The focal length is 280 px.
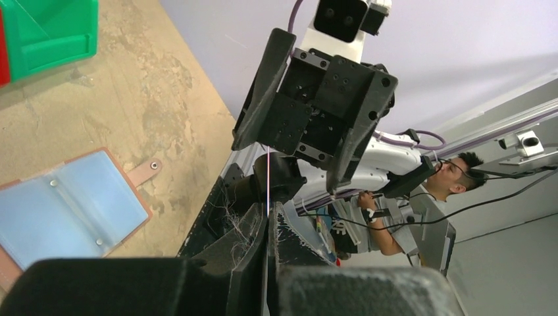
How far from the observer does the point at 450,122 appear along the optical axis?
2.430ft

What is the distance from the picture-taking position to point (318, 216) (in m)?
0.96

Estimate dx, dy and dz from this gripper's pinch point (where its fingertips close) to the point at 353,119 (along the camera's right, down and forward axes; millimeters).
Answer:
(64, -58, 79)

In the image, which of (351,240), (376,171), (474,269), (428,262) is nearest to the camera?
(376,171)

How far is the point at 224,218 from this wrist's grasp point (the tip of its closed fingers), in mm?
374

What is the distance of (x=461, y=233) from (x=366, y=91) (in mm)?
2859

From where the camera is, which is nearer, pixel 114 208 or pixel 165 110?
pixel 114 208

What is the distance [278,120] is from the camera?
25.6 centimetres

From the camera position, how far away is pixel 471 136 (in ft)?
2.29

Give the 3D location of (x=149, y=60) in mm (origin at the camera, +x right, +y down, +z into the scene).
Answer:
(-239, -180, 502)

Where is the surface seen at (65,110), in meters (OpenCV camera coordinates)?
(-0.247, -0.056, 0.317)

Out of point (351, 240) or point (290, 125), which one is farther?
point (351, 240)

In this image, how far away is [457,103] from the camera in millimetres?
713

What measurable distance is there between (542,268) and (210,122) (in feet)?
9.27

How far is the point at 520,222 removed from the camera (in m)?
2.42

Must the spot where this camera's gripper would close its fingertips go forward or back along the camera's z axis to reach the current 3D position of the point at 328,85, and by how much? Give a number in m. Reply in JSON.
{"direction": "forward", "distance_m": 0.102}

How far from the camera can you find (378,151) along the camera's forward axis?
1.466 feet

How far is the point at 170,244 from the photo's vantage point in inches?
14.93

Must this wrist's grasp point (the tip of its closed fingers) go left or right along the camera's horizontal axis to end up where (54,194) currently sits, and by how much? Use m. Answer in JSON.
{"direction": "left", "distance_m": 0.207}

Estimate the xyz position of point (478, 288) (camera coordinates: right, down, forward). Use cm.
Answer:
(159.7, 104.3, 228.3)

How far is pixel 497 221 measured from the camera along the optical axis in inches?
96.42

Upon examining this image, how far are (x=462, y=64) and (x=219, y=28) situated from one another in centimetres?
57.8

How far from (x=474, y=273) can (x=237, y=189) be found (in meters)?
2.66

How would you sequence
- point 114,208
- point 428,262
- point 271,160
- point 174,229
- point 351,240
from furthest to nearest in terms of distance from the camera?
point 351,240
point 428,262
point 271,160
point 174,229
point 114,208

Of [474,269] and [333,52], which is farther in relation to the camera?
[474,269]

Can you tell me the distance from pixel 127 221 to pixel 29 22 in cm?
25.0

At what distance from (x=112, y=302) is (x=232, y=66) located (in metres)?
0.71
